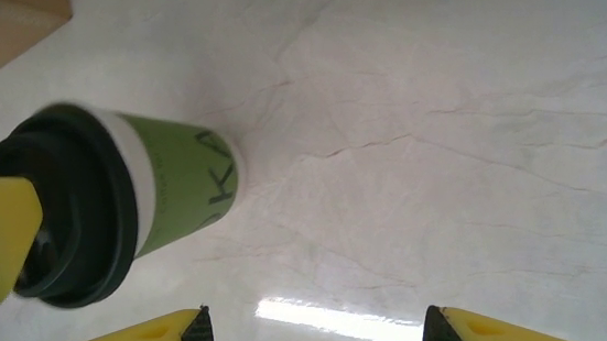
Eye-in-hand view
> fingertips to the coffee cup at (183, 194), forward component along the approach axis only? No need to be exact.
12 centimeters.
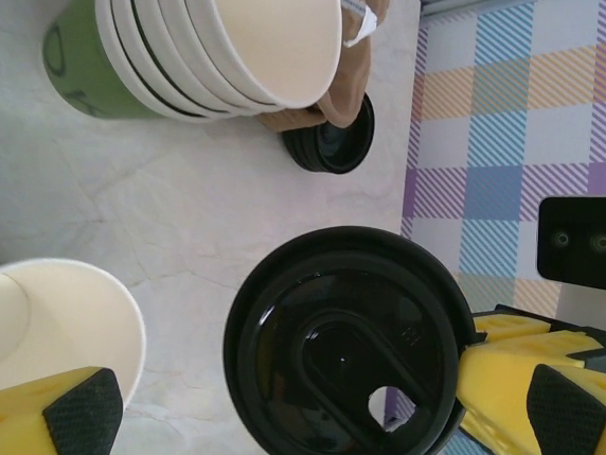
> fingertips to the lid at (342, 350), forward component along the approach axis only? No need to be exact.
4 centimeters.
